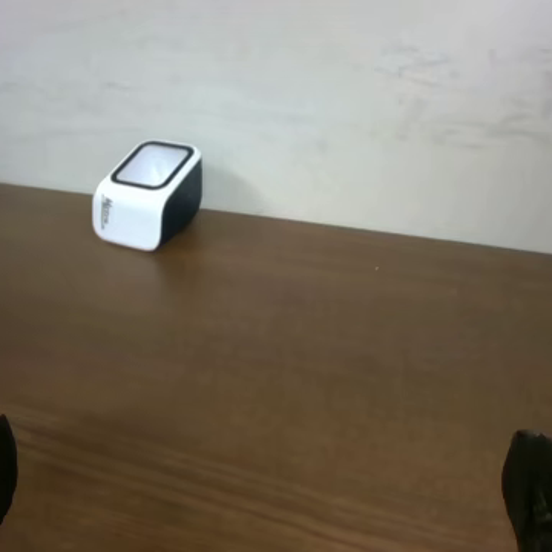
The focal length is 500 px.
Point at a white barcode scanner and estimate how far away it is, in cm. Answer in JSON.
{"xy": [151, 192], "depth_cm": 52.7}
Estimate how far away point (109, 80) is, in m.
0.611
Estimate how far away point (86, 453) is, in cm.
30.7
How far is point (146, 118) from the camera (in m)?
0.623
